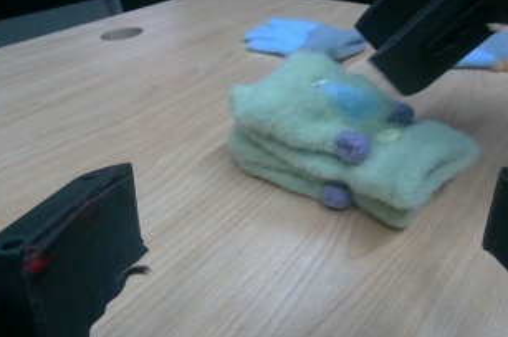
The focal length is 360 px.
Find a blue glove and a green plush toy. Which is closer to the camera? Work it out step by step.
Blue glove: at (287, 37), depth ≈ 36.2 cm
Green plush toy: at (328, 137), depth ≈ 16.7 cm
Comparison: 16.7 < 36.2
Closer: green plush toy
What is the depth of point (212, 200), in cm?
19.1
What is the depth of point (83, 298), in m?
0.069
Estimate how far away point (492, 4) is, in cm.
12.5
